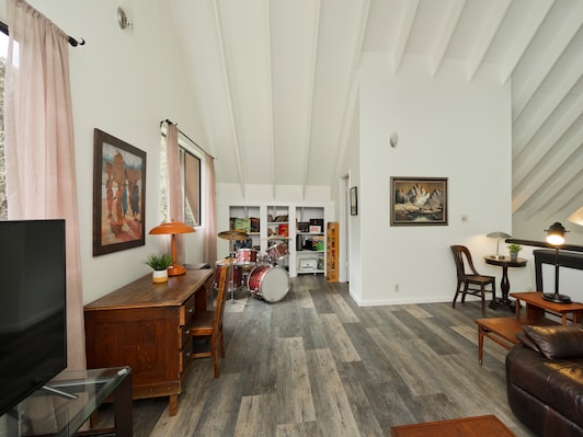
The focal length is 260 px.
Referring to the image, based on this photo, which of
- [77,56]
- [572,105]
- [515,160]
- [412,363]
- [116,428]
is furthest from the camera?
[515,160]

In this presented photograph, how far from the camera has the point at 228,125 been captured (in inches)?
190

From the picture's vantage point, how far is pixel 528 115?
4.04 metres

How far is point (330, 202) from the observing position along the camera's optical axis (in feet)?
19.6

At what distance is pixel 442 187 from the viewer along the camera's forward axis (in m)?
3.97

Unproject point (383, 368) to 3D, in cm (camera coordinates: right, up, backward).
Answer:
(86, -138, -233)

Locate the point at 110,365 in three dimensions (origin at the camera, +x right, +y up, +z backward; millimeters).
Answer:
(-1197, -984, -1858)

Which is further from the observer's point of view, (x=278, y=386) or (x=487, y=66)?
(x=487, y=66)

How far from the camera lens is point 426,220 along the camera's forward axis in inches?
156

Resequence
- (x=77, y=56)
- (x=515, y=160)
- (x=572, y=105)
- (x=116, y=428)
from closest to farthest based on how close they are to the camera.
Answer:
(x=116, y=428) → (x=77, y=56) → (x=572, y=105) → (x=515, y=160)

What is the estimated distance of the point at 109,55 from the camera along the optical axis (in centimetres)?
227

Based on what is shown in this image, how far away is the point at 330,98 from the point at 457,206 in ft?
9.10

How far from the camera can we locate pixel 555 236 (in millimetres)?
2293

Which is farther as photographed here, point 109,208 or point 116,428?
point 109,208

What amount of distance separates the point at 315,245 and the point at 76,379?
4.92 metres

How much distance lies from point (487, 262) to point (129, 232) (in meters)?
4.68

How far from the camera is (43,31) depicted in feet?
5.25

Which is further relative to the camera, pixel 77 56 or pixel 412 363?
pixel 412 363

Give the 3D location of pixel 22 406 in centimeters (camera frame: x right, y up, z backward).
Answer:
(-114, -81, -123)

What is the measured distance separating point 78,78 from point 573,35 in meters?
5.51

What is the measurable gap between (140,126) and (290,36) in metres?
2.41

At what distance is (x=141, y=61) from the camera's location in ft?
9.09

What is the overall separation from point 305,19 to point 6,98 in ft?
11.0
